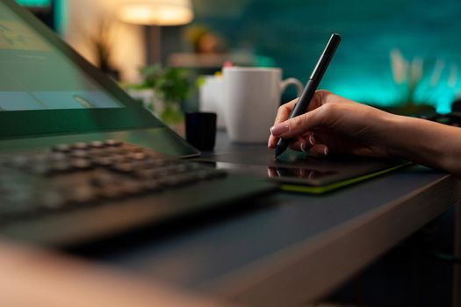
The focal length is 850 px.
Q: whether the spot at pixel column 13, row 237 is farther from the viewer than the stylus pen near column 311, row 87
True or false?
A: false
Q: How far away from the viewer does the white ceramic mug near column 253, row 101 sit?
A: 1215mm
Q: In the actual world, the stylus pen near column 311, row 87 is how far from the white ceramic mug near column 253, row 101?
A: 228mm
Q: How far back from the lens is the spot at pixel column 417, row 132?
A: 931mm
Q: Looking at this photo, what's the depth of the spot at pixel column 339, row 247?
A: 625mm
